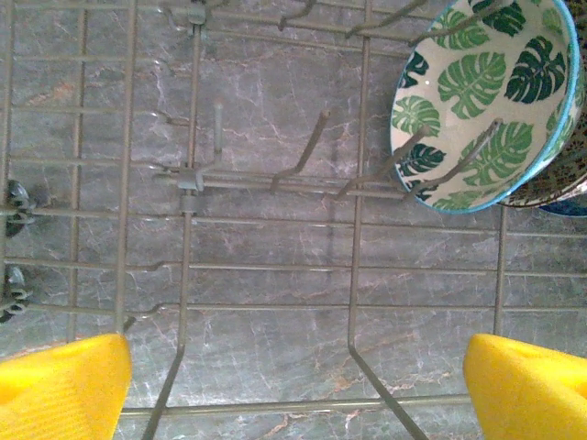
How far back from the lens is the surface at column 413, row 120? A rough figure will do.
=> About 25 centimeters from the camera.
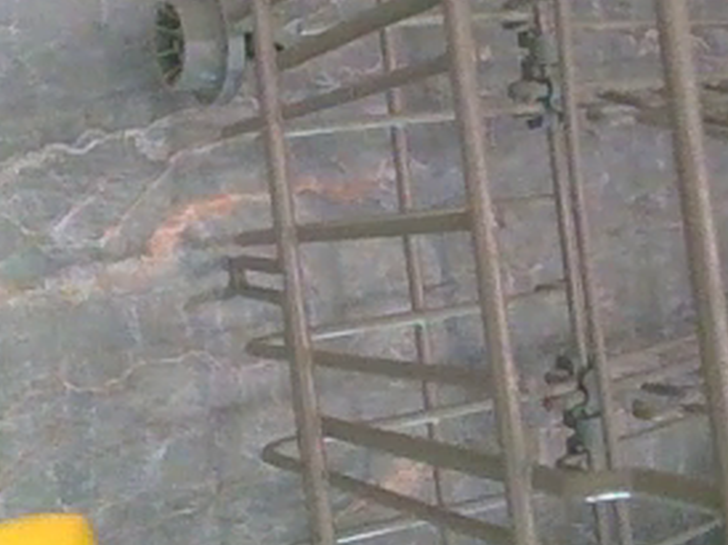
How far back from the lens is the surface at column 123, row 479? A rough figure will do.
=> About 32 centimeters from the camera.
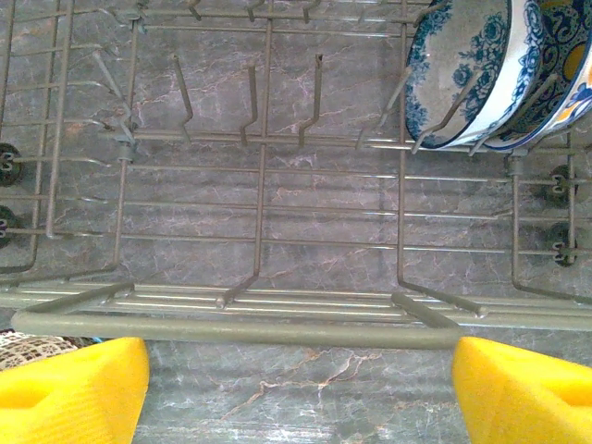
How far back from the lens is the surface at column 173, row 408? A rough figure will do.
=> About 30 centimeters from the camera.
